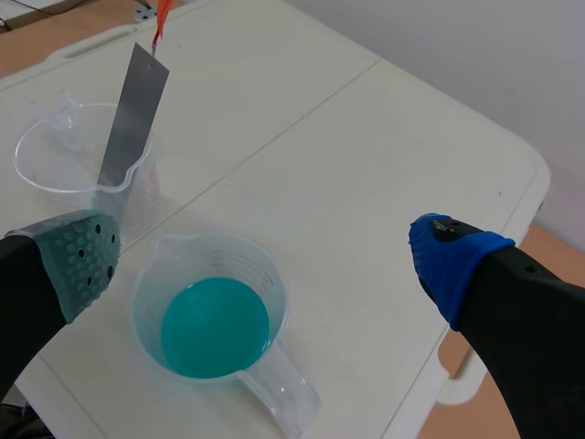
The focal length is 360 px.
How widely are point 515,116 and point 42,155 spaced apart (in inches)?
25.48

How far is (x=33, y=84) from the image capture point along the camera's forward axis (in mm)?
401

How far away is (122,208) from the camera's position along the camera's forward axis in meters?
0.300

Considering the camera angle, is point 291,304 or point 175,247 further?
point 291,304

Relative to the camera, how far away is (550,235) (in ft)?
2.116

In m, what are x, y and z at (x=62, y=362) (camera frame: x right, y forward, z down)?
(-0.178, 0.267, 0.110)

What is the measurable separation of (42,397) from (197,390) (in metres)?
0.109

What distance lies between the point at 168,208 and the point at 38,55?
2.177 ft

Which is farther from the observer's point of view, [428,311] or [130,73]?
[428,311]

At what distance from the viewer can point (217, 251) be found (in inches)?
10.23

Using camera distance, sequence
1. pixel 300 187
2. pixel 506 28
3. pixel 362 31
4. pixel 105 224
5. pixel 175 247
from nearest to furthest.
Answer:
pixel 105 224
pixel 175 247
pixel 300 187
pixel 506 28
pixel 362 31

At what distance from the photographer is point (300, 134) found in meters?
0.418

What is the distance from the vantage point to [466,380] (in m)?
0.312

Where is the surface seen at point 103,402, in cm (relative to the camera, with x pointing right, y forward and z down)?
(-14.1, 25.7, 13.5)

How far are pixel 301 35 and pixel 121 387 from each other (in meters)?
0.491

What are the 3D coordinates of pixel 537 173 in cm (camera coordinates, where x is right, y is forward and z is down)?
(29.9, 43.9, -5.5)

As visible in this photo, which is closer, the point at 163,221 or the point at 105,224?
the point at 105,224

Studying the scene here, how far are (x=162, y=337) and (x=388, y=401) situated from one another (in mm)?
184

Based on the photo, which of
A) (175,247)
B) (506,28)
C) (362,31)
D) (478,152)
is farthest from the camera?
(362,31)

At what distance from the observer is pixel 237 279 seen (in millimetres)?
282

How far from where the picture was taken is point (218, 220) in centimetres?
34.4

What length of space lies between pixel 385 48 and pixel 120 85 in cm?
46.5

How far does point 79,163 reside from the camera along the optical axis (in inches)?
12.90
